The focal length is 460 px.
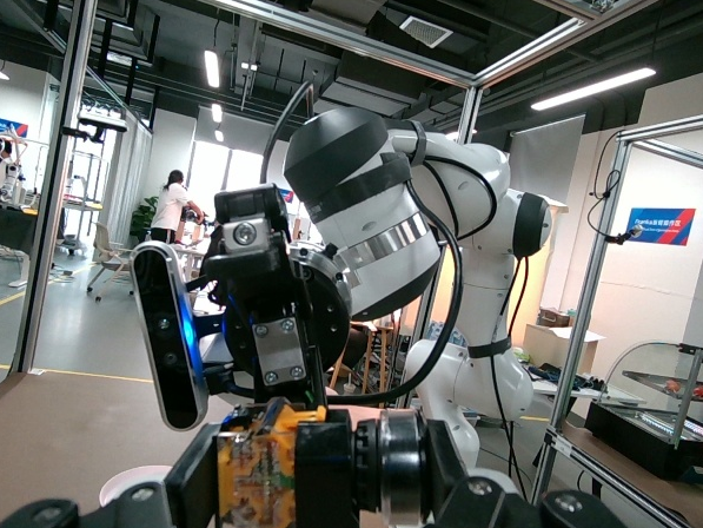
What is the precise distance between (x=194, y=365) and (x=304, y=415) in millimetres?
127

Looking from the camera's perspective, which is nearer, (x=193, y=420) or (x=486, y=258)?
(x=193, y=420)

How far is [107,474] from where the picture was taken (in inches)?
33.92

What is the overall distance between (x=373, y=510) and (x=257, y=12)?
4.878 ft

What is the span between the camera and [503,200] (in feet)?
2.15

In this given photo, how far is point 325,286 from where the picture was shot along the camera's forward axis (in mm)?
272

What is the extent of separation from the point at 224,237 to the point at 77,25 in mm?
1244

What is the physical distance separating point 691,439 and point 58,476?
178.3 centimetres

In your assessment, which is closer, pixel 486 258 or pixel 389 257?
pixel 389 257

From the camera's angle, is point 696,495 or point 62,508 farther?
point 696,495

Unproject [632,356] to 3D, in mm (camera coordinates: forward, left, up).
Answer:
(1696, -1062, -349)

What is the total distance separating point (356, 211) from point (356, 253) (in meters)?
0.03

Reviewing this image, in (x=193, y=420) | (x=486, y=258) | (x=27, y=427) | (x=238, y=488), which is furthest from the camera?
(x=27, y=427)

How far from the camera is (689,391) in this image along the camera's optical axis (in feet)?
4.83

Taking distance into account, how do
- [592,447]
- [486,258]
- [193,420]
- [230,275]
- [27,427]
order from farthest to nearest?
1. [592,447]
2. [27,427]
3. [486,258]
4. [193,420]
5. [230,275]

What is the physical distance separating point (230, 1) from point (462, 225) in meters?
1.12

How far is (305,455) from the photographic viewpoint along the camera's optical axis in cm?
12.7

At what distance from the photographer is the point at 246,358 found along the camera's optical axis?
0.25 meters

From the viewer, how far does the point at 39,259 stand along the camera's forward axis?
3.797 feet

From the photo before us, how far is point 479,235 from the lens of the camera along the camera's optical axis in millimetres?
689

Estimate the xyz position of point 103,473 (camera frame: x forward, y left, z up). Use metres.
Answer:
(0.863, 0.474, -0.399)

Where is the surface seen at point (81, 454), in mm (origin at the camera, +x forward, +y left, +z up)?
(907, 540, -381)

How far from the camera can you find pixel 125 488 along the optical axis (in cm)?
81.3
